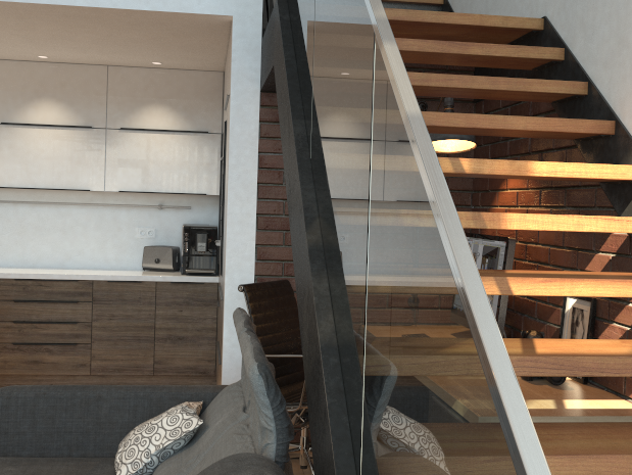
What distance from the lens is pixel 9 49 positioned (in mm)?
6259

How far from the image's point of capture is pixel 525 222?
2714 mm

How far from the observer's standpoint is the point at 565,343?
2435 millimetres

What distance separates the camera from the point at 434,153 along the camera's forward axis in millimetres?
1352

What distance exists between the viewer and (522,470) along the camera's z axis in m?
0.89

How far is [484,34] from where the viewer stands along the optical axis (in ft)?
13.6

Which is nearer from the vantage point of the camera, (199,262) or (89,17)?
(89,17)

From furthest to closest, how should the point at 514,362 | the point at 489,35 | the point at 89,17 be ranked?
1. the point at 89,17
2. the point at 489,35
3. the point at 514,362

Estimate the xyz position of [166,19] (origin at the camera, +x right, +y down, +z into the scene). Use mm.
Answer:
(-826, -1207, 5034)

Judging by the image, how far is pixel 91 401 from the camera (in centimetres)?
356

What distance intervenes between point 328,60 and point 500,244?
1875 mm

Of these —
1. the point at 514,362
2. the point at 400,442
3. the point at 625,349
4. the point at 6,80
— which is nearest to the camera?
the point at 400,442

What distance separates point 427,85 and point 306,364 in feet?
4.77

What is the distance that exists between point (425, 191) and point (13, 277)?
18.7 feet

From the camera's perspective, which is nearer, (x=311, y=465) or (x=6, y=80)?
(x=311, y=465)

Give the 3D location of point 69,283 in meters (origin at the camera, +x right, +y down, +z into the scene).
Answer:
(-1.77, 0.33, 6.58)

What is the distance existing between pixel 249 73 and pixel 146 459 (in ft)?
7.79

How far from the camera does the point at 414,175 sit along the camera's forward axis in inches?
55.6

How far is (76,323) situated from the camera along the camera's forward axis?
659 centimetres

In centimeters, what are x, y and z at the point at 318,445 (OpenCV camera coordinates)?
(1, 49, 212)

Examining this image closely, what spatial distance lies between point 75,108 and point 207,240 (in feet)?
4.58

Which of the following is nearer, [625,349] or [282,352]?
[625,349]

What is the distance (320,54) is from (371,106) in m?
0.90
